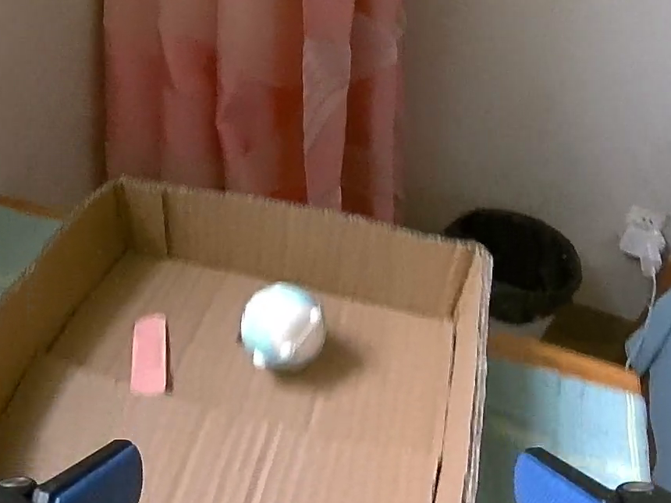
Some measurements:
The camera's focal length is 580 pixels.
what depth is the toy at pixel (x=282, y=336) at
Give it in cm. 31.4 cm
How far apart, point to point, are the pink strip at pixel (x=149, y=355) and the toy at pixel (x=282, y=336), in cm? 8.7 cm
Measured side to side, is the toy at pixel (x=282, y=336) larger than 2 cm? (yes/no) yes
